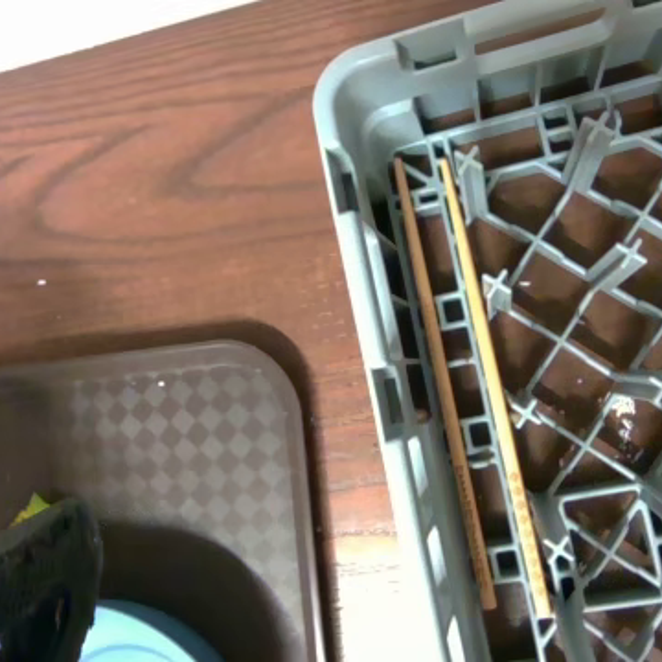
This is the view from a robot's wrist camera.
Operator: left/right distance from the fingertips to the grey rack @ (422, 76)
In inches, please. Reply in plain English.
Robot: The TCP must translate sideways to align with the grey rack @ (422, 76), by 0.6 inches right.
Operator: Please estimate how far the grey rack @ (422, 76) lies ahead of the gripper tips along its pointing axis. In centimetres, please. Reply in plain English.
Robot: The approach depth from the fingertips to the grey rack @ (422, 76) is about 22.1 centimetres.
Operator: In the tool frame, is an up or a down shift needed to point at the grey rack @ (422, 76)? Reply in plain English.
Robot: In the gripper frame, pointing straight at the grey rack @ (422, 76) requires the gripper to move up.
